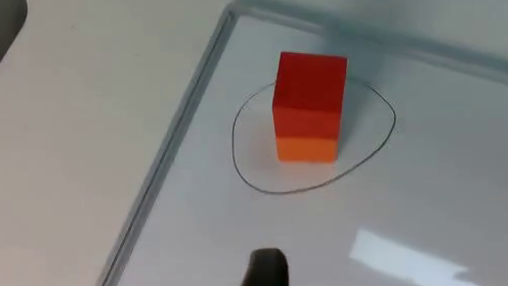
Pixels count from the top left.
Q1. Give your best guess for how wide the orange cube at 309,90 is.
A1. 5 cm.

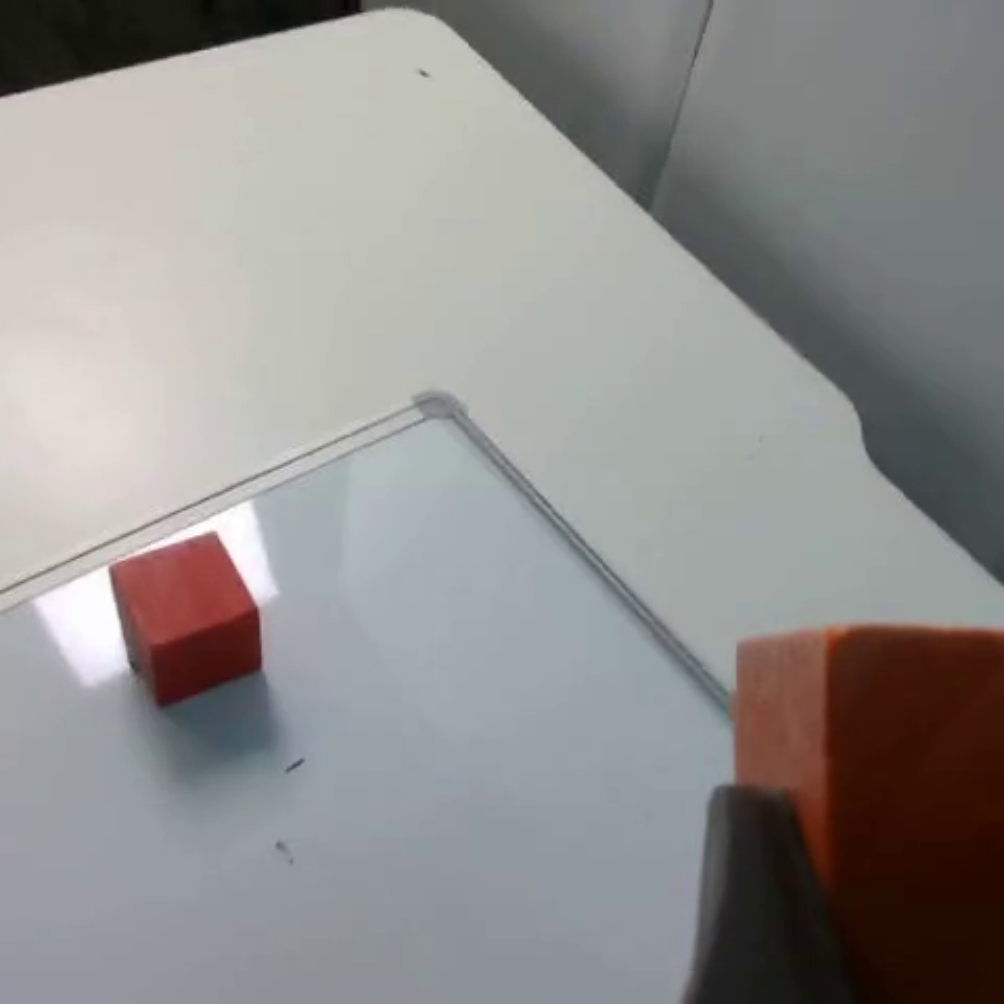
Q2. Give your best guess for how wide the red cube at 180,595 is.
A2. 6 cm.

